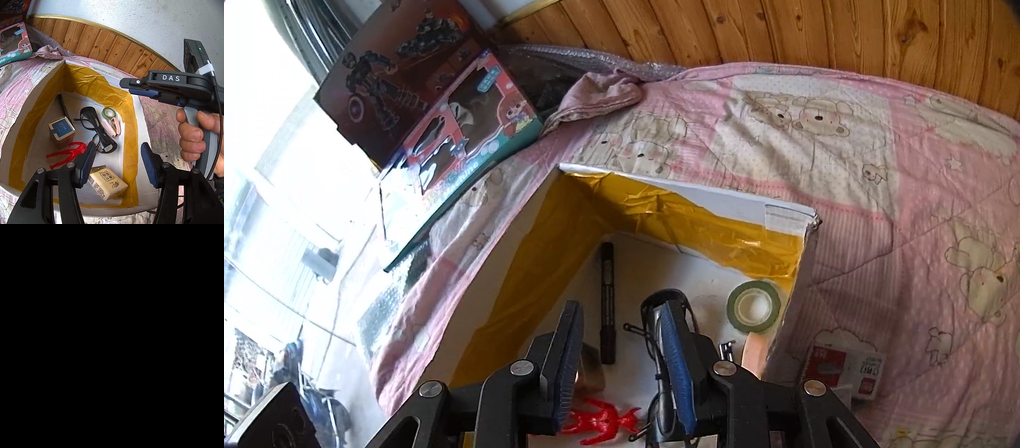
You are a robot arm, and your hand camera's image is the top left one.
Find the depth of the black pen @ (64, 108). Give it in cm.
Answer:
Close to 28.3 centimeters.
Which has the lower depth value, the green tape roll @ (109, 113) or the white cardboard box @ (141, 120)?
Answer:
The white cardboard box is closest.
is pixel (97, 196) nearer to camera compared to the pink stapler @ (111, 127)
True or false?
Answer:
True
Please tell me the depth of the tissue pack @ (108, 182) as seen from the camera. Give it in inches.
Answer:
Somewhere near 6.4 inches.
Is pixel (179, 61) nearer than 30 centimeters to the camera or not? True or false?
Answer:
False
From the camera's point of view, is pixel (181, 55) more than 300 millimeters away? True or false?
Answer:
True
